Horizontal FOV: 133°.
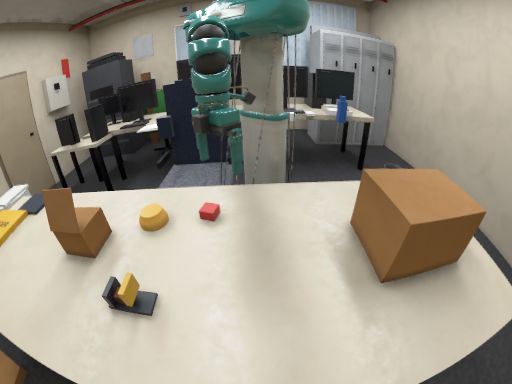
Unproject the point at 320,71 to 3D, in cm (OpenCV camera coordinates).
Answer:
(78.7, -147.0, 233.4)

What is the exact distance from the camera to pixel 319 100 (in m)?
2.634

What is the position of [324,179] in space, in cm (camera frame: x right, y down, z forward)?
(82.6, -15.1, 256.6)

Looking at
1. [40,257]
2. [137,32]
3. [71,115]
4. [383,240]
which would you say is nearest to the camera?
[383,240]

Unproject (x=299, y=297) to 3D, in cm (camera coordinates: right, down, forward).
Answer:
(11.2, 27.1, 51.4)

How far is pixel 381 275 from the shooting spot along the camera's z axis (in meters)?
0.518

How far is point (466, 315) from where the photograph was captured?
350 millimetres

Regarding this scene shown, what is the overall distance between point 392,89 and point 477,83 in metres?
1.882

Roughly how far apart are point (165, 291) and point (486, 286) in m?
1.038

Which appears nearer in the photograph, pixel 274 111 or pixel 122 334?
pixel 122 334

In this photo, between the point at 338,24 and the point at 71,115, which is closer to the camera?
the point at 71,115

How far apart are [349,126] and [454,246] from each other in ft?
11.191

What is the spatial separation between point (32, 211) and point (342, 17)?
5.208m

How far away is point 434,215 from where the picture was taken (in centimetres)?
42.0

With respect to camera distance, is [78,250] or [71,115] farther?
[71,115]

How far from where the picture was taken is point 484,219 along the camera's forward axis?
58.25 inches

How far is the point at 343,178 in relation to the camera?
2578mm

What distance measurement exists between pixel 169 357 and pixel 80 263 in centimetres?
49.5

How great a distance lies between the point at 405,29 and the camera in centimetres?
227.4

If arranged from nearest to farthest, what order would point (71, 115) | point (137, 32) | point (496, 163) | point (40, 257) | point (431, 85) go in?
1. point (40, 257)
2. point (496, 163)
3. point (71, 115)
4. point (431, 85)
5. point (137, 32)

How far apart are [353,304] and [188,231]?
1.895ft

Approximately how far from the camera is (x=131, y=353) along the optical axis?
1.183ft

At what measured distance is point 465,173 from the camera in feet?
5.847
